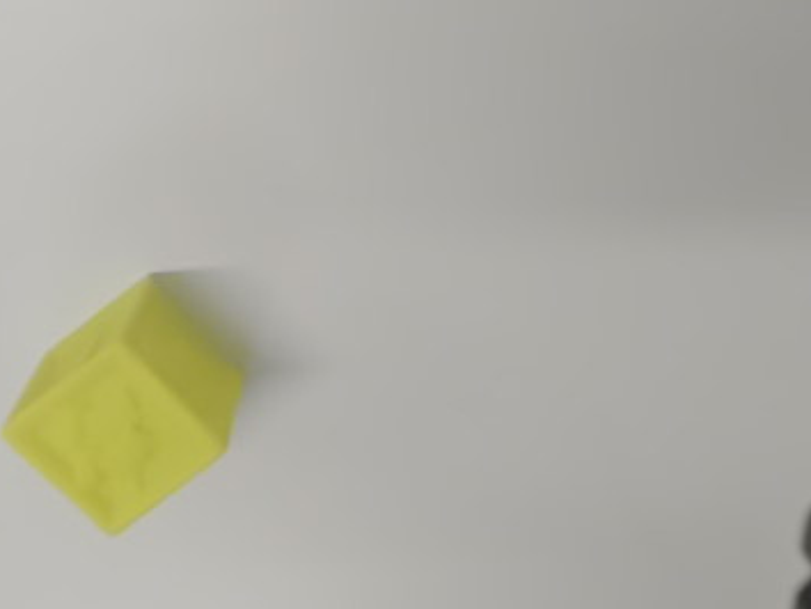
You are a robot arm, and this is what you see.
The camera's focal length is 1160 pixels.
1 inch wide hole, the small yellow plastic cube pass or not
no

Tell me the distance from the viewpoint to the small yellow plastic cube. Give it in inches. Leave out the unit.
15.1

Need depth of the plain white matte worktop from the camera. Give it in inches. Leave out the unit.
15.1

